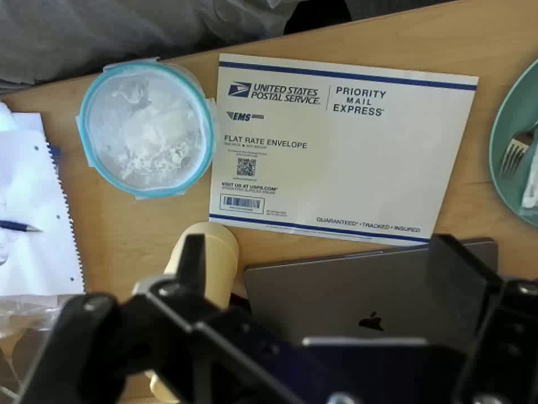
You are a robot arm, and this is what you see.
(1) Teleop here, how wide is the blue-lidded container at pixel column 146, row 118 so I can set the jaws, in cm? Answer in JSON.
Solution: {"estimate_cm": 16.3}
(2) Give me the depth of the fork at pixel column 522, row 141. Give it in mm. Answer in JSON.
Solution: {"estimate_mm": 504}
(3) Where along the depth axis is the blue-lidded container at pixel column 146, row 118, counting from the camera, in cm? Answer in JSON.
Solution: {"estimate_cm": 47.7}
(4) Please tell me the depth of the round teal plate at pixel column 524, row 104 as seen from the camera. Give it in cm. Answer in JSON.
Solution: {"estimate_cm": 49.1}
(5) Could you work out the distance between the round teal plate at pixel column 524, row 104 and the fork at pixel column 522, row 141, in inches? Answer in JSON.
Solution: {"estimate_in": 1.7}
